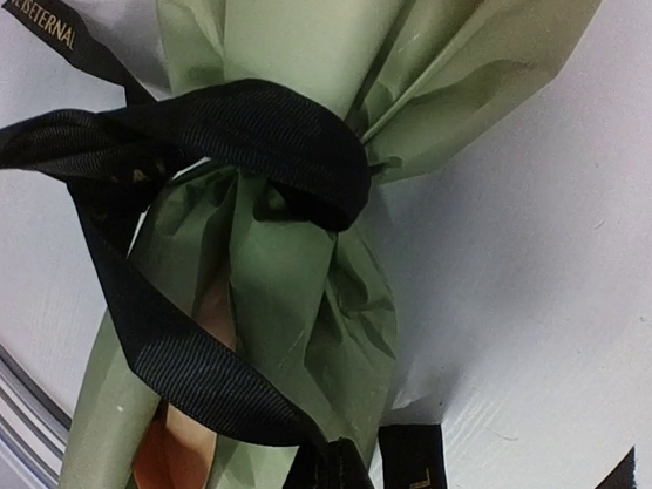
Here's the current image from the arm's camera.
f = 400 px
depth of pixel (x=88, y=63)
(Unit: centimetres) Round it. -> ~16 centimetres
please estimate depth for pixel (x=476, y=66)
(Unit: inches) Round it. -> ~4 inches
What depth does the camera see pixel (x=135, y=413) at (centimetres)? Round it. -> ~9 centimetres
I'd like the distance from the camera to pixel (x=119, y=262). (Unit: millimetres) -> ~84 millimetres
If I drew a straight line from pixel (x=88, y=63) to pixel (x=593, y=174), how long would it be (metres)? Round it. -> ~0.23 metres
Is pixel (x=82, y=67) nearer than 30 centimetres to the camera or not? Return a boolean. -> true
